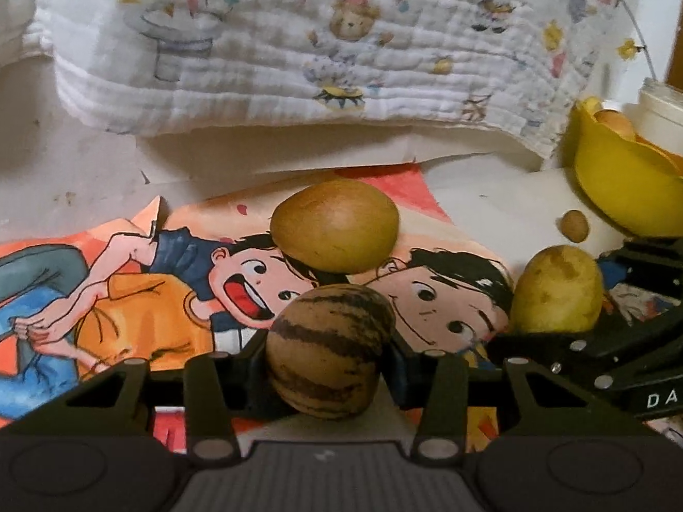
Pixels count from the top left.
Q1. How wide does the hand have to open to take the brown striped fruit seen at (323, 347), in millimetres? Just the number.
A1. 39

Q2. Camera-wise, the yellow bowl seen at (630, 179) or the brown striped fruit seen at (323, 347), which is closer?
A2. brown striped fruit

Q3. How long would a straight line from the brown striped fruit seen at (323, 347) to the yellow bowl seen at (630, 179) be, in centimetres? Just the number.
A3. 34.8

